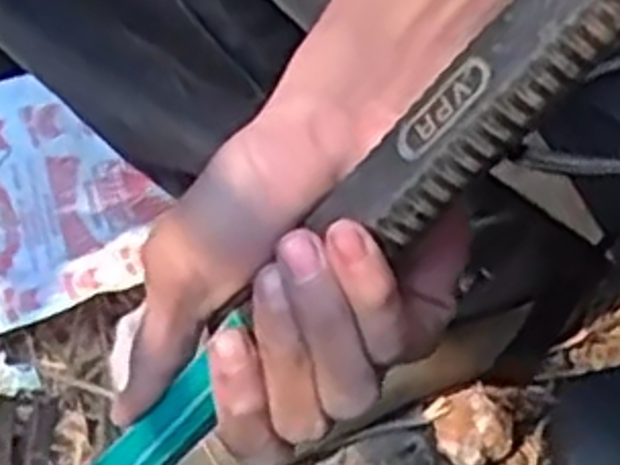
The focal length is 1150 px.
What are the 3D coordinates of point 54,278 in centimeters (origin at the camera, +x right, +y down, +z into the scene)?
(-13.5, 2.4, 60.1)

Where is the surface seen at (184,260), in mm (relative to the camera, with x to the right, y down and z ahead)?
(-38, 8, 353)

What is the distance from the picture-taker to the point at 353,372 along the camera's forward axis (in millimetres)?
329

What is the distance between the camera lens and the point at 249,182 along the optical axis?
1.134 ft

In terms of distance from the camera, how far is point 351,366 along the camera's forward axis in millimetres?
329

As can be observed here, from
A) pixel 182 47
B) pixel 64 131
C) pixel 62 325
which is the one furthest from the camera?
pixel 64 131

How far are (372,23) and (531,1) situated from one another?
0.233 ft

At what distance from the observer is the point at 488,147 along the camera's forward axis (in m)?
0.31

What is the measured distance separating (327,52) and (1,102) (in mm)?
394

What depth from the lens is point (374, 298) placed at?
324mm

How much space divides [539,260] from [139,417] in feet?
0.68

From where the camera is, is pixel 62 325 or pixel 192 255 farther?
pixel 62 325

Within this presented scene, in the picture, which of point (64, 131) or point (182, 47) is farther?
point (64, 131)

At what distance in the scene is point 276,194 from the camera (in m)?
0.34

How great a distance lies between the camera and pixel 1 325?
576mm

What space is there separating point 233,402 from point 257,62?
0.579ft

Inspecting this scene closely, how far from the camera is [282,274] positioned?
331 millimetres

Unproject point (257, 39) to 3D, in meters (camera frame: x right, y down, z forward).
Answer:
(-0.021, -0.077, 0.469)

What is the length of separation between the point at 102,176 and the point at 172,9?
0.25 metres

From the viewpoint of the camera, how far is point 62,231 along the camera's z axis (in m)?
0.64

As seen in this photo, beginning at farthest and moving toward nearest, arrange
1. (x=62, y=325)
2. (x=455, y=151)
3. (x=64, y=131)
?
1. (x=64, y=131)
2. (x=62, y=325)
3. (x=455, y=151)

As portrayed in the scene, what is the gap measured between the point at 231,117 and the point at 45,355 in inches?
7.21
